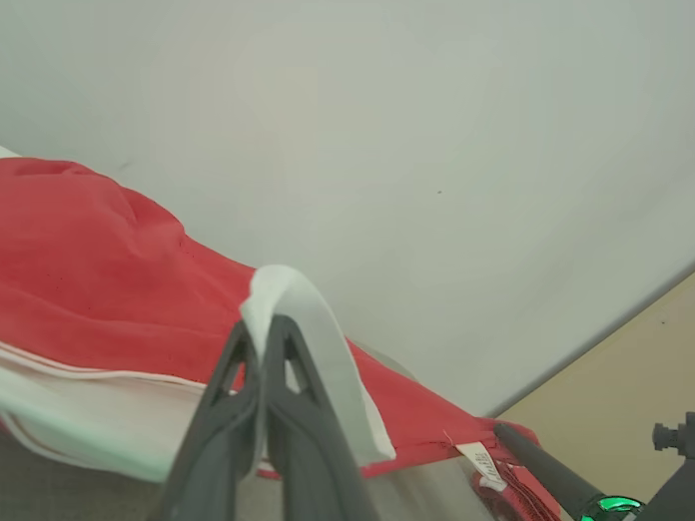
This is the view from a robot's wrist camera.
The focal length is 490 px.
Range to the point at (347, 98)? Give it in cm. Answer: roughly 54.5 centimetres
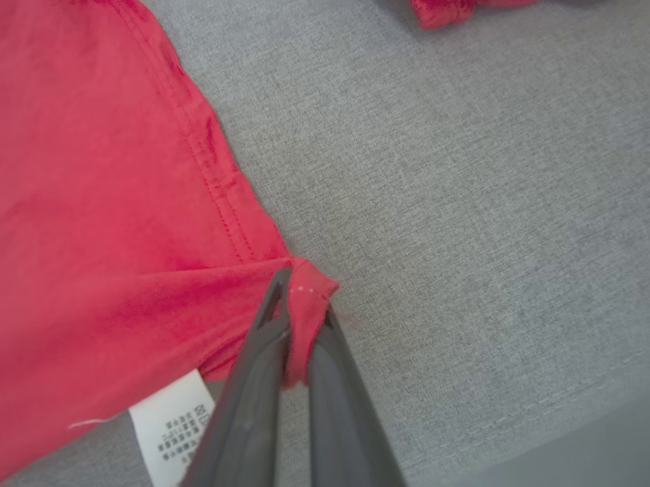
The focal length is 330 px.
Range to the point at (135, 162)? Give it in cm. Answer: roughly 16.3 centimetres
